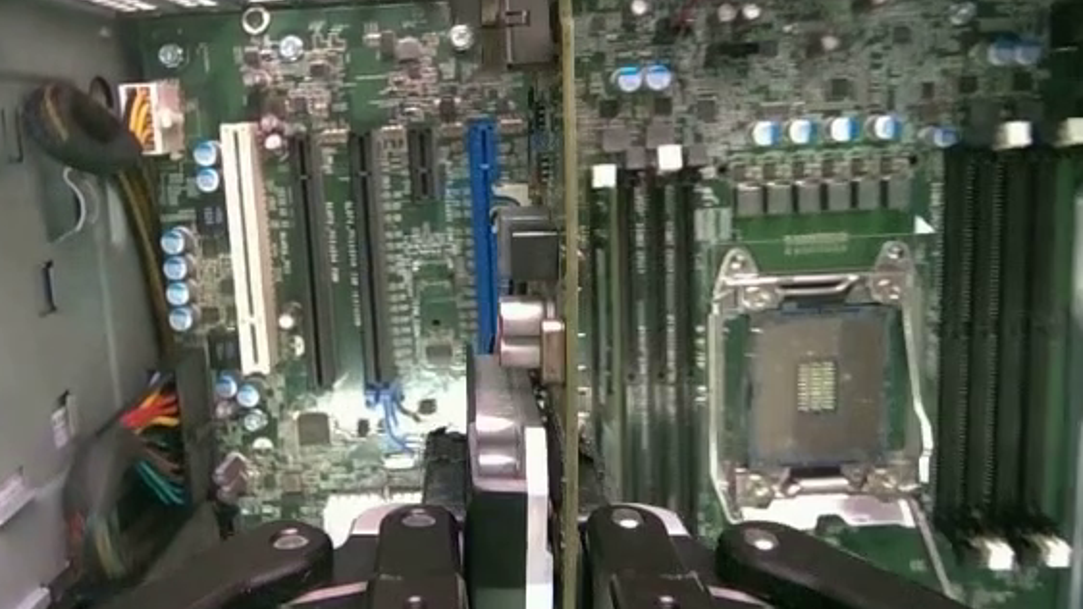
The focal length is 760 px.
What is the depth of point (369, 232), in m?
0.265
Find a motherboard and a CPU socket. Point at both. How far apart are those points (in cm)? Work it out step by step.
Motherboard: at (392, 270), depth ≈ 26.8 cm
CPU socket: at (823, 386), depth ≈ 27.0 cm
Offset across the image ≈ 16.0 cm
Depth offset = 27.0 - 26.8 = 0.2 cm
Straight-line distance = sqrt(offset across the image^2 + depth offset^2) = sqrt(16.0^2 + 0.2^2) = 16.0 cm
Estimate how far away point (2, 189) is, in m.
0.194
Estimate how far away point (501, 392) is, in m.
0.131
